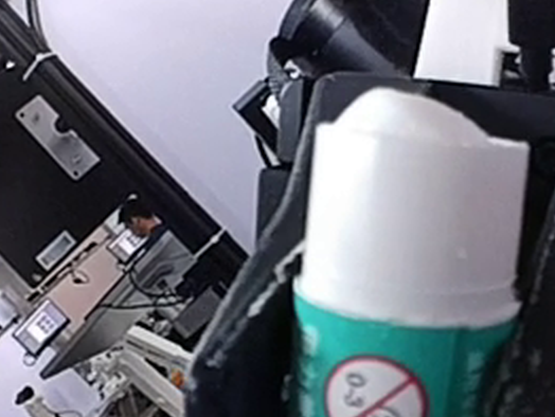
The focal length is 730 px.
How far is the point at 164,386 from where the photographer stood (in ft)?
4.244

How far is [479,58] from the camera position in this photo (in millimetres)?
145

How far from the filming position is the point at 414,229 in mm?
63

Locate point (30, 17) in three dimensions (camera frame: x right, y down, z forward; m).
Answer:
(-0.255, -0.195, 0.703)

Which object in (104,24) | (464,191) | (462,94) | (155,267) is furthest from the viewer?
(155,267)

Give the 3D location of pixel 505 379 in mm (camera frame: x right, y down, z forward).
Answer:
(22, 16, 66)

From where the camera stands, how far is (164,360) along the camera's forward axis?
128.7cm

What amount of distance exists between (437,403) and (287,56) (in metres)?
0.177

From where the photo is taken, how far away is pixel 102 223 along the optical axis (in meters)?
0.850

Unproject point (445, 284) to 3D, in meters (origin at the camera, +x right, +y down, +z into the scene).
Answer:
(0.015, 0.007, 0.063)

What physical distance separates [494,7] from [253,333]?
0.326 feet

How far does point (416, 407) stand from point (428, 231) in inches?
0.65

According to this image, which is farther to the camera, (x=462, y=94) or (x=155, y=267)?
(x=155, y=267)

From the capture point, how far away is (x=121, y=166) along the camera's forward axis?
0.713 meters

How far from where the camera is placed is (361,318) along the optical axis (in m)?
0.064

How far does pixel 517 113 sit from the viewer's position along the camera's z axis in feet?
0.396

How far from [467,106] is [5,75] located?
813 millimetres

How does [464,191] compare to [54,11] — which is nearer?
[464,191]

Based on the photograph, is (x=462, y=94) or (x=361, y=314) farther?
(x=462, y=94)

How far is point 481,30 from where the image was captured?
143 mm

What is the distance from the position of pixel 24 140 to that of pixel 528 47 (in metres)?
0.781

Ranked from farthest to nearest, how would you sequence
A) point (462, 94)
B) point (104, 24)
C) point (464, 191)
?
point (104, 24)
point (462, 94)
point (464, 191)

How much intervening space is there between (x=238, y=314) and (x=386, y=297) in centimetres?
1.7
